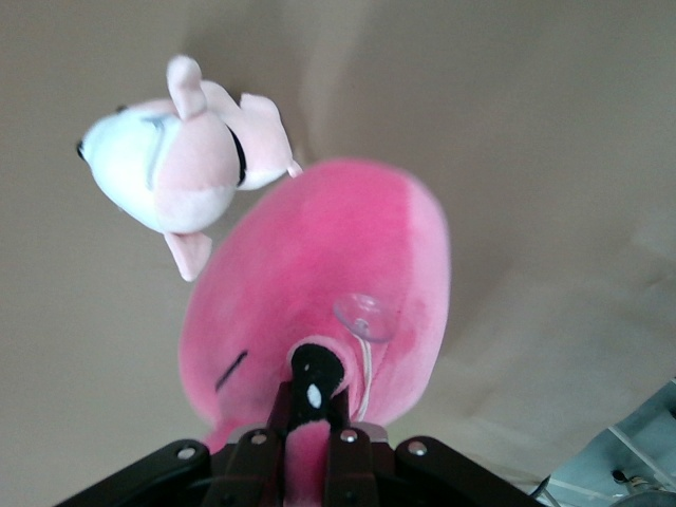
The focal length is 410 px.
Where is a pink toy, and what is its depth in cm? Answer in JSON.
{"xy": [322, 293], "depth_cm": 19.1}
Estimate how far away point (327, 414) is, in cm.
13.3
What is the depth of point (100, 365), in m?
0.601
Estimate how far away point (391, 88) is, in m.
0.416
